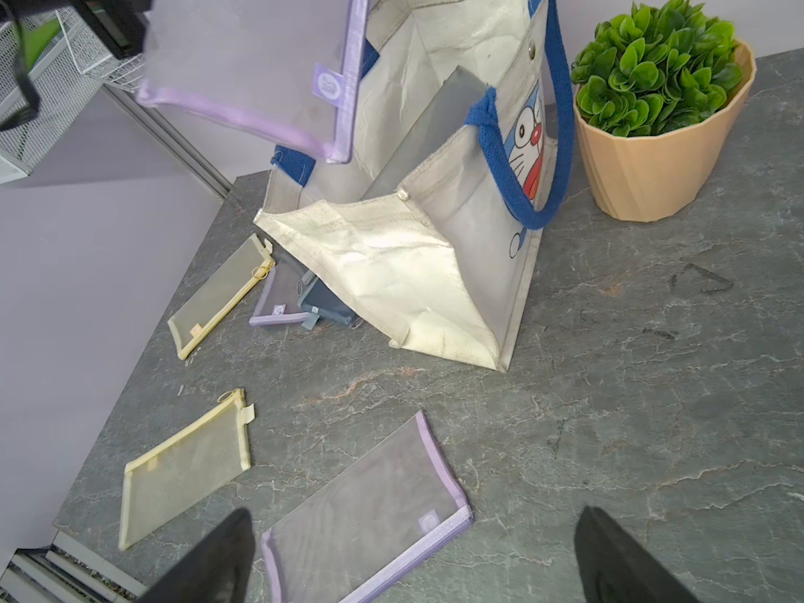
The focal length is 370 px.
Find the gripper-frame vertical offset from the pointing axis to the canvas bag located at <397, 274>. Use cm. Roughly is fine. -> Down: 3 centimeters.
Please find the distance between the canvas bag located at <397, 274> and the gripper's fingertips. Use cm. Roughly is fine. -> 26 centimeters.
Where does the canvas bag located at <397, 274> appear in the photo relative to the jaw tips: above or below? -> Above.
